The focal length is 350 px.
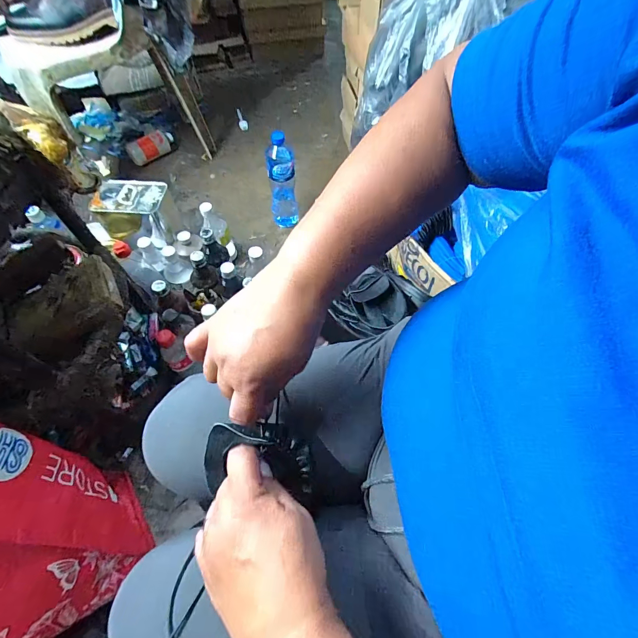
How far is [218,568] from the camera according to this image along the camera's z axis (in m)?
0.221

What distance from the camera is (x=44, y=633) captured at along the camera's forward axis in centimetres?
47.6

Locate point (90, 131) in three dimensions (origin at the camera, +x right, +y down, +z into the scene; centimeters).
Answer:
(-80.8, -66.2, 123.5)

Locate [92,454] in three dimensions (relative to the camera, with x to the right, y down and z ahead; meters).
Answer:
(-0.450, 0.270, 0.693)

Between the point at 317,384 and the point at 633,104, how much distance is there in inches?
10.97

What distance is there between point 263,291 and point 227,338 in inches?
1.86

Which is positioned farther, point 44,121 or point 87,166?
point 87,166

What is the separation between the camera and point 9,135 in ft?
1.270

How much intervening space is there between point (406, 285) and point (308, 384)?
1.536ft

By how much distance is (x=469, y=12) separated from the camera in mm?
555

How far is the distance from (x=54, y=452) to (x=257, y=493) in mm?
441

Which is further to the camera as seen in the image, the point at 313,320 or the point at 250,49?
the point at 250,49

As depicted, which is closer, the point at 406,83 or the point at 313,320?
the point at 313,320

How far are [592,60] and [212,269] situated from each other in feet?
2.574

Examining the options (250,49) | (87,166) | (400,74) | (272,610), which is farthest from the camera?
(250,49)

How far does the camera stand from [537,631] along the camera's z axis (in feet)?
0.505

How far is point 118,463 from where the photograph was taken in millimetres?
707

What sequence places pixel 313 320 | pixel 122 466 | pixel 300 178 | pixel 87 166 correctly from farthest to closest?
pixel 300 178 > pixel 122 466 > pixel 87 166 > pixel 313 320

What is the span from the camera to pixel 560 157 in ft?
0.572

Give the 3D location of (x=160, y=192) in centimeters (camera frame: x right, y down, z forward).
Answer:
(-36.6, -29.3, 80.7)

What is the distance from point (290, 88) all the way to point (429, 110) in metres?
1.533

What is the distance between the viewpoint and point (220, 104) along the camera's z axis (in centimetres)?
149.3

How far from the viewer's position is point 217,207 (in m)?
1.101
